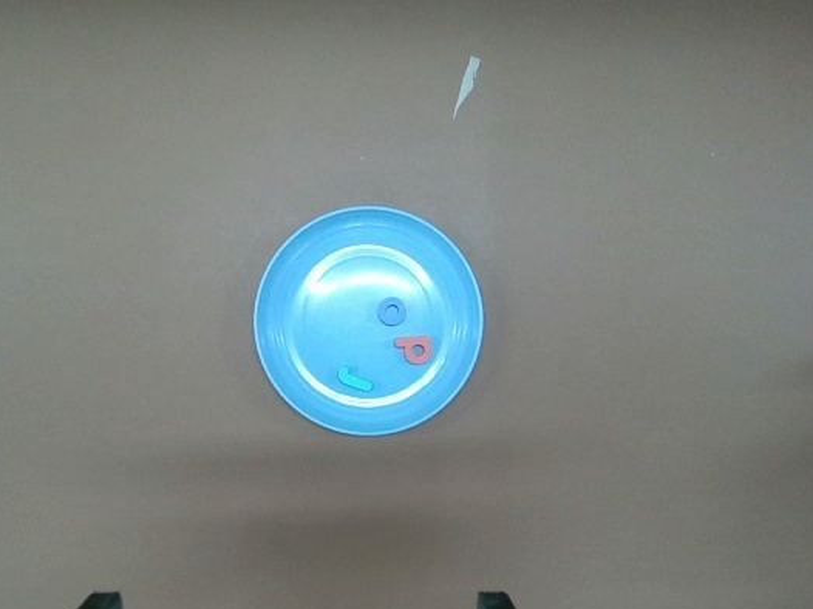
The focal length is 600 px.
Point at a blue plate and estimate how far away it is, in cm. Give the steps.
Location: (368, 316)
Opposite edges: (287, 401), (449, 240)
Apparent span = √((449 − 287)² + (401 − 240)²) = 228 px
True span ≈ 19.9 cm
Distance = focal length × true span / apparent span = 600 × 19.9 / 228 = 52.4 cm
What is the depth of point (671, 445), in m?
0.545
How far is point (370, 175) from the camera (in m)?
0.532
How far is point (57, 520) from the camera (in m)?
0.563
